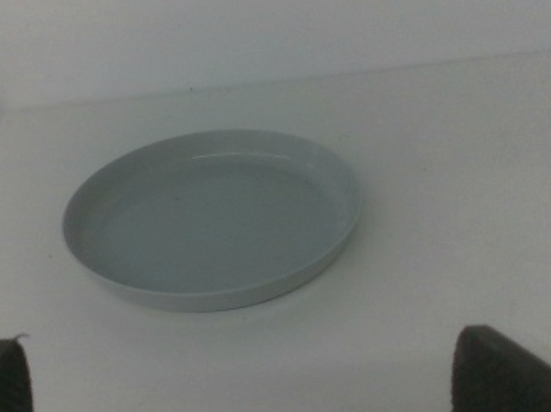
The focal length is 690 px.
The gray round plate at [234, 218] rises 1.8 cm from the tabletop.
